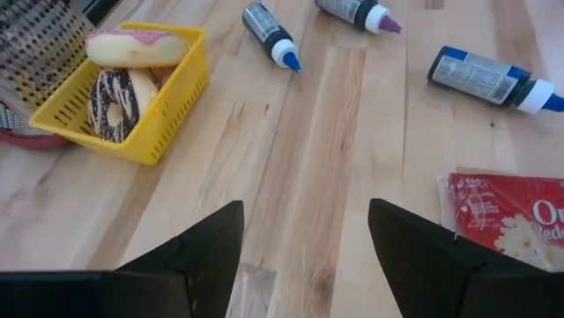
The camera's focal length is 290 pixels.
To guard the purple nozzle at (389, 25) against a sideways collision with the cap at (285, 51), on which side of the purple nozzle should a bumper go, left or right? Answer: Left.
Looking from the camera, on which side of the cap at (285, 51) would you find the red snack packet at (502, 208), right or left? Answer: Right.
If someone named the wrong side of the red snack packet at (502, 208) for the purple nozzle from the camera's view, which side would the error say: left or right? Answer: Right.
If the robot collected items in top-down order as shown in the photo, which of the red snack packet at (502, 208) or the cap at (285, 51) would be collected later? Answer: The red snack packet.
